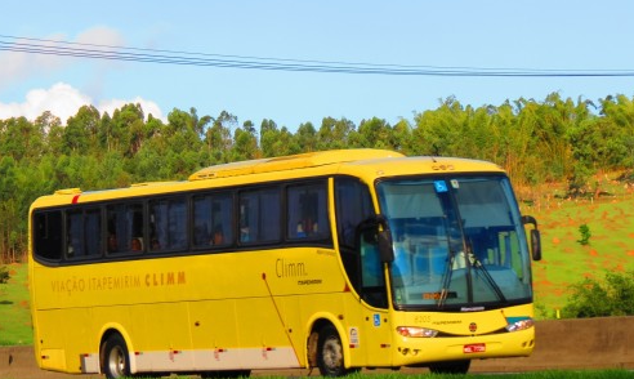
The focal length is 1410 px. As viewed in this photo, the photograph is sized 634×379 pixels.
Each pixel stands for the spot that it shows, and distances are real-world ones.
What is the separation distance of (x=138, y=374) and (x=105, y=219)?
3019mm

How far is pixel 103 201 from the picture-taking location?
27148mm

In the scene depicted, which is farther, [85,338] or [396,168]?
[85,338]

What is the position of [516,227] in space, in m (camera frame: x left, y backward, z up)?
(-3.11, -22.02, -0.59)

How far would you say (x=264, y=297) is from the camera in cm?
2358

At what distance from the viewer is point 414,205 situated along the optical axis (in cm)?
2155

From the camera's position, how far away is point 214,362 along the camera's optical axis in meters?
24.9

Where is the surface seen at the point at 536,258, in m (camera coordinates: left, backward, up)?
(-3.41, -21.91, -1.07)

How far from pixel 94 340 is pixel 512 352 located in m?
9.45

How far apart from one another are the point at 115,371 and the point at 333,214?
281 inches

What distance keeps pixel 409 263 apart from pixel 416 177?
157 centimetres

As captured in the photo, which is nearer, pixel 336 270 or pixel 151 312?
pixel 336 270

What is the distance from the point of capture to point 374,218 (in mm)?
21176

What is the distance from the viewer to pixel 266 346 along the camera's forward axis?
23.7 m

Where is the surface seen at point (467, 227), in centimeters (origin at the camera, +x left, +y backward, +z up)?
(-228, -2146, -58)

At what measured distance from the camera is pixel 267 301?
23534 millimetres

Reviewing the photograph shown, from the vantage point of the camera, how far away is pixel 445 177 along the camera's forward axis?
22.0 metres

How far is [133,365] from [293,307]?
4817 mm

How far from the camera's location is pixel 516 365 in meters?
24.7

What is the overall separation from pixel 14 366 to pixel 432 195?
48.4ft
